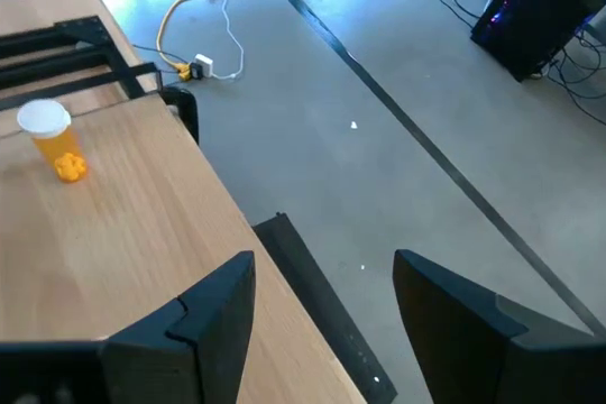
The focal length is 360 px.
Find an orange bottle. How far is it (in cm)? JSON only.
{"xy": [43, 116], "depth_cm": 21.8}
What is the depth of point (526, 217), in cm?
171.2
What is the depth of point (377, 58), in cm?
205.4
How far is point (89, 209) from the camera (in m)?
0.259
